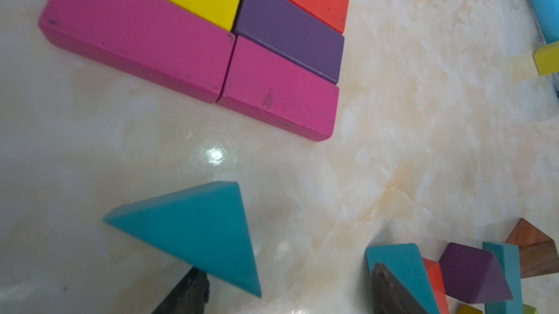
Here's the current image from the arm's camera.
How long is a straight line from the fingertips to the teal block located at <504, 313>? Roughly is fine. 21 centimetres.
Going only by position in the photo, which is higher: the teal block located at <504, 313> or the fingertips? The fingertips.
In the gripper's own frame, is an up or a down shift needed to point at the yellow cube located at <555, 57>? Up.
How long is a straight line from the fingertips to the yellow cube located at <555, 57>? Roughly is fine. 43 centimetres.
